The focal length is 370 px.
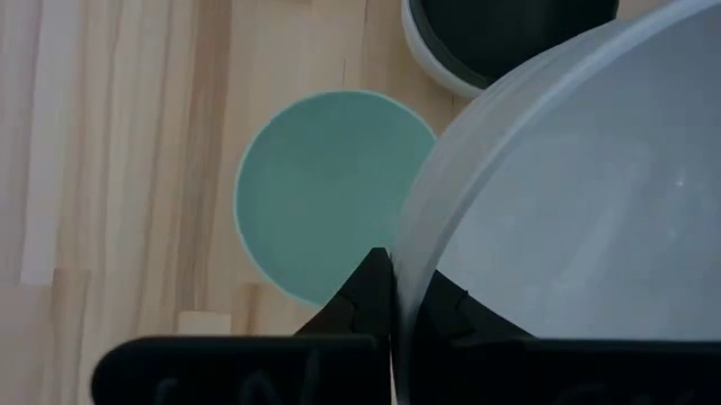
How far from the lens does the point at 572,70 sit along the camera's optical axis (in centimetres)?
6.5

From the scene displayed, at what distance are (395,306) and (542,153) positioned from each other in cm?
7.1

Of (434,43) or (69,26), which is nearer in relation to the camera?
(434,43)

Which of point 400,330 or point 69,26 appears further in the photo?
point 69,26

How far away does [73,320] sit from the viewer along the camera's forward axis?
28.4 cm

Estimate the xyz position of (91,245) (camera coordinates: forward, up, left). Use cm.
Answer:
(28.7, -3.2, 21.6)

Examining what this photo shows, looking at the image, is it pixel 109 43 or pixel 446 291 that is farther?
pixel 109 43

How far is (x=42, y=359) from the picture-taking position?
280 millimetres

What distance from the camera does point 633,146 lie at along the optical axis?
0.12m

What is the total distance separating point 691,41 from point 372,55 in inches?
10.19

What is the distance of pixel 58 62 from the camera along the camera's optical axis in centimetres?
28.7

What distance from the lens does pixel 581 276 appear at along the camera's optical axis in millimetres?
139

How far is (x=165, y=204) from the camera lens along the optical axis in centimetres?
29.7

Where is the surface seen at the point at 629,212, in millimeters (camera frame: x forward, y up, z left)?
(132, -2, -98)

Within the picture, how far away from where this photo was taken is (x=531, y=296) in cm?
13.7

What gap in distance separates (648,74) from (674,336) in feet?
0.33

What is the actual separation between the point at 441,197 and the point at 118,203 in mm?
300

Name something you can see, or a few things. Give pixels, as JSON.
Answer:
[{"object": "mint green bowl", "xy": [321, 191]}]
